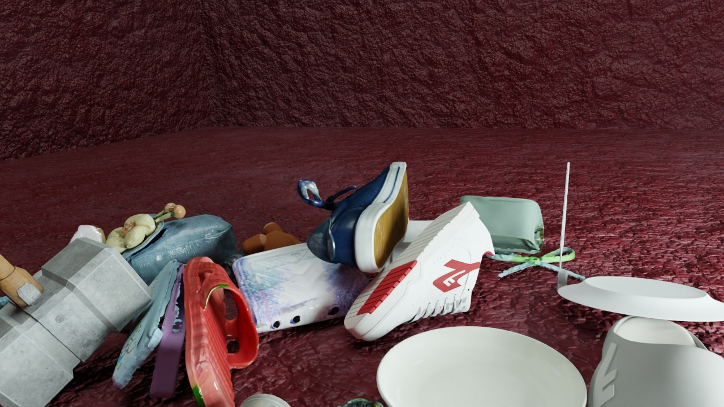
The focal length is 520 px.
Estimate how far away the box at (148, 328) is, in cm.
58.6
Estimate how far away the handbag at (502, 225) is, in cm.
80.6
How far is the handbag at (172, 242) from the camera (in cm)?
81.5
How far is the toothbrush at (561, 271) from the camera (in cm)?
67.2
